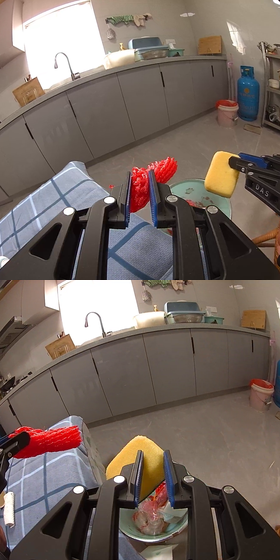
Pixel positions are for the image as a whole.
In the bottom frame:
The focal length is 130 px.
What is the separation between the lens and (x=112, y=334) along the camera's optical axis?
1240 millimetres

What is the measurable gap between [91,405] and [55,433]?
109.0cm

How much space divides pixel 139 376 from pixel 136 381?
0.047 metres

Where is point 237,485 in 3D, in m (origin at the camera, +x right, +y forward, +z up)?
(0.509, 0.506, -0.355)

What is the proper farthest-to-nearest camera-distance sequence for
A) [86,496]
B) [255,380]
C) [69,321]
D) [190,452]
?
[69,321] → [255,380] → [190,452] → [86,496]

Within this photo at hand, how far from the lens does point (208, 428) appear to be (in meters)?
0.929

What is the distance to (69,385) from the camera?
1.038 meters

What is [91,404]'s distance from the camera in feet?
3.809

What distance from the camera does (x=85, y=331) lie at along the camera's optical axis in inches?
48.39

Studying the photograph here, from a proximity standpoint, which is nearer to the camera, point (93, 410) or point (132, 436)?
point (132, 436)

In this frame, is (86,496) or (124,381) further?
(124,381)

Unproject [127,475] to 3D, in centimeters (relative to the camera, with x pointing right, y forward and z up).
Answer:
(-0.9, 8.5, -3.8)

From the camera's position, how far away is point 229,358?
1.001 metres

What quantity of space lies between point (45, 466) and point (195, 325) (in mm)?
1275

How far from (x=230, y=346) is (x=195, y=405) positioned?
72.6cm

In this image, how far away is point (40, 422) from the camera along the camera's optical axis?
3.921ft

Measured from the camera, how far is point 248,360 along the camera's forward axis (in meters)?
1.001
